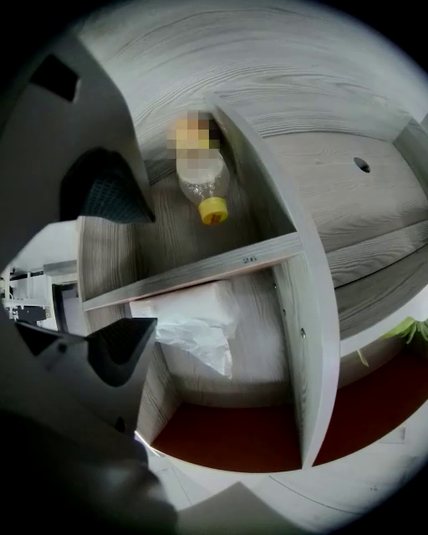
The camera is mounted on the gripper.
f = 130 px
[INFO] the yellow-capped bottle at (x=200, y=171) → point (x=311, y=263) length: 14.3 centimeters.
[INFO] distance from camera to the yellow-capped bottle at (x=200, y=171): 12.2 centimeters.
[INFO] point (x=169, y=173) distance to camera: 25.1 centimeters.
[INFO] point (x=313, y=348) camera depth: 6.2 centimeters.
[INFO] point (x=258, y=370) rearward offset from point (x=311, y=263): 12.1 centimeters.
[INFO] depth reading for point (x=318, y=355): 5.5 centimeters.
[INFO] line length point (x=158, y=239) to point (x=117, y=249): 8.4 centimeters.
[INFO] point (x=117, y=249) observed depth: 20.0 centimeters.
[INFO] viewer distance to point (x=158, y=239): 24.8 centimeters.
